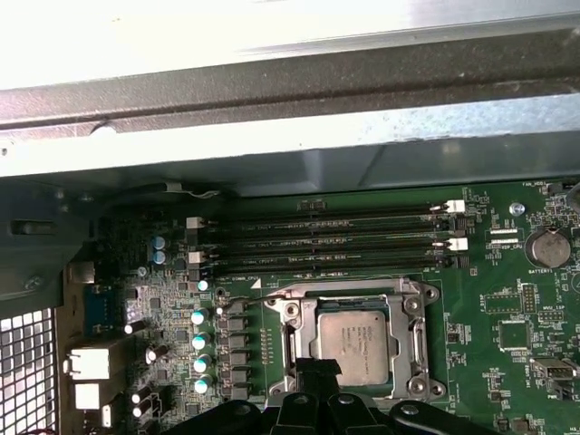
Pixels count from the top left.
the surface at column 422, row 165 to the cover at column 412, row 338 straight line (centimetres) ... 10.7
the surface at column 96, row 415 to the surface at column 273, row 298 straight line (centimetres) ... 12.8
direct distance the surface at column 239, row 361–the surface at column 59, row 357 (centimetres) ... 10.0
point-to-point distance the surface at column 298, row 213–the surface at column 475, row 135 (centimetres) ... 15.5
the cover at column 412, row 338 camera distance (centimetres) ... 20.5
depth at the surface at column 239, row 361 (centimetres) ... 21.4
sensor-to-surface at column 298, row 213 distance (centimetres) ... 21.9
